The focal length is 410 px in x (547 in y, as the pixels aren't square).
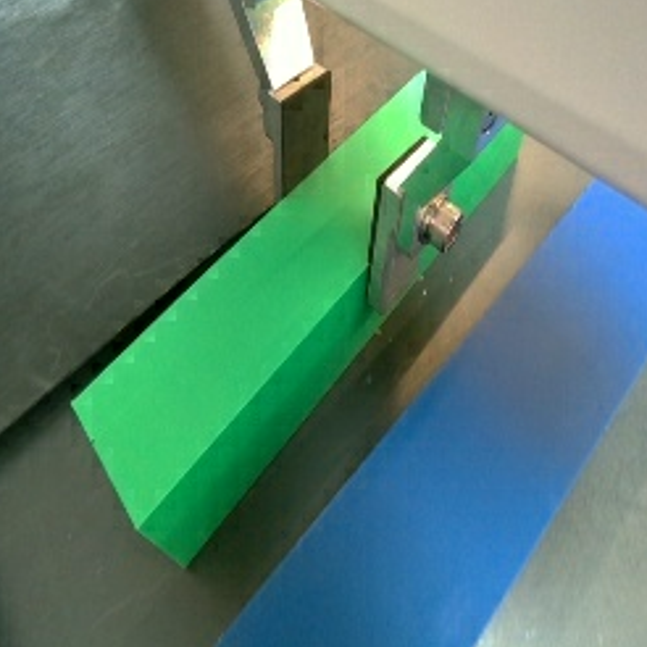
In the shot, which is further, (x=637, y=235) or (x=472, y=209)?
(x=472, y=209)

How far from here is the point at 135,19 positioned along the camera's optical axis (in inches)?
6.27

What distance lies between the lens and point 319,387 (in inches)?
5.71

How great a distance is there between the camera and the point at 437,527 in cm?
9.5

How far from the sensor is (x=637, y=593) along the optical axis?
0.121m

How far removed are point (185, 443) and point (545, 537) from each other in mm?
110

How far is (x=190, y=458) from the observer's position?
0.101 meters

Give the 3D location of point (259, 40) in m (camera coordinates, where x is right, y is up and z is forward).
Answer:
(-0.019, 0.061, 0.118)

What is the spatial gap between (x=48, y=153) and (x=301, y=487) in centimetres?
12.8

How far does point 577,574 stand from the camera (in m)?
0.124

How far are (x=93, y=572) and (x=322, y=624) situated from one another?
84mm

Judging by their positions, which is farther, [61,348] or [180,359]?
[61,348]

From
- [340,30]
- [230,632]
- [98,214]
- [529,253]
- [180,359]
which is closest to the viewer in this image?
[230,632]

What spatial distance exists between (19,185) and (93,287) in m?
0.036

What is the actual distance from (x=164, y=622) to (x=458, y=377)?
102 millimetres

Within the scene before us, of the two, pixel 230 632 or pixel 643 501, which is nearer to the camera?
pixel 230 632

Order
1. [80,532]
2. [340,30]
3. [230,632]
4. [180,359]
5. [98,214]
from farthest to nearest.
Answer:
[340,30], [98,214], [80,532], [180,359], [230,632]

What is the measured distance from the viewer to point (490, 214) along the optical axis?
189 mm

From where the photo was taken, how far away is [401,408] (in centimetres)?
15.0

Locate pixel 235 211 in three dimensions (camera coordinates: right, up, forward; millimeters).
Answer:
(-38, 36, 178)

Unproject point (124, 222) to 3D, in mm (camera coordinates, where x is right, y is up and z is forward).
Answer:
(-78, 30, 159)

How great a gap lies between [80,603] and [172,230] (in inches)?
4.07

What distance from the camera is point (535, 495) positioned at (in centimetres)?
9.7
